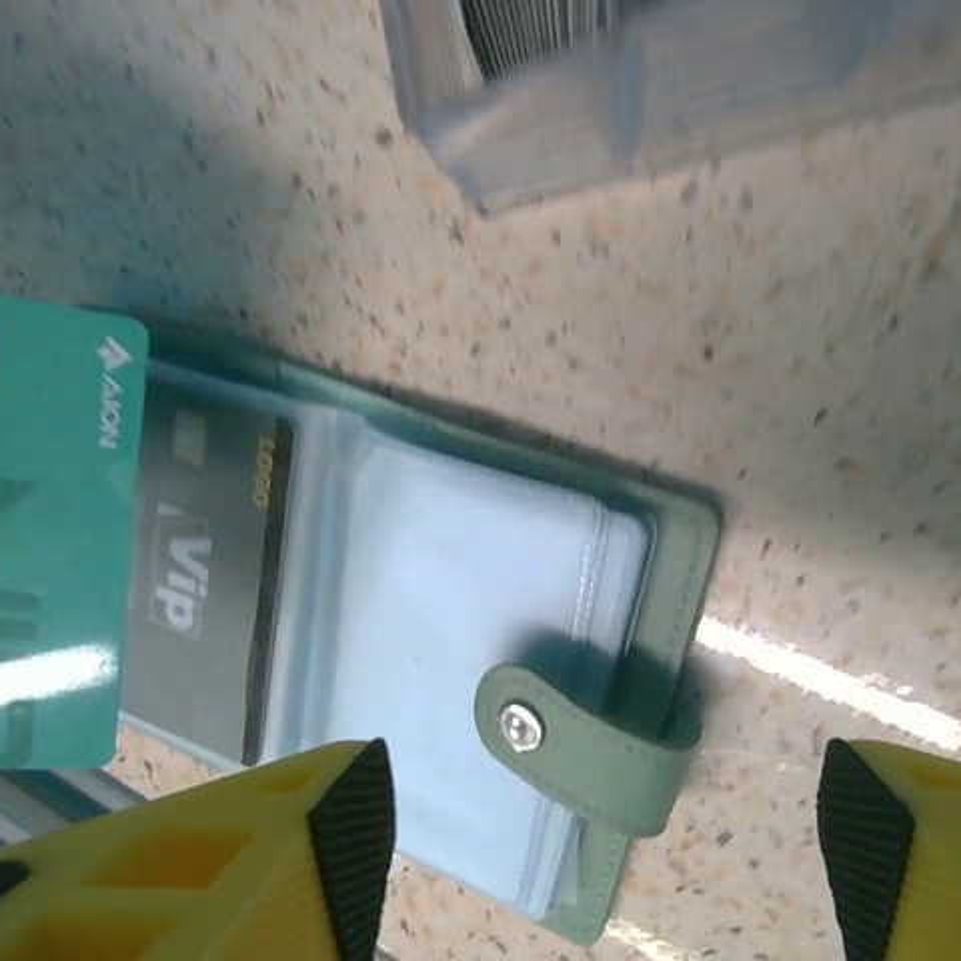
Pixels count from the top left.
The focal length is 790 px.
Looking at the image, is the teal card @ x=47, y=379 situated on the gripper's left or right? left
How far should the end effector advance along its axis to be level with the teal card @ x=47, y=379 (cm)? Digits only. 5
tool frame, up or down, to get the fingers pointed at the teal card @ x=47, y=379 up
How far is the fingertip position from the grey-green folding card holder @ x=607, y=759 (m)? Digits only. 0.05
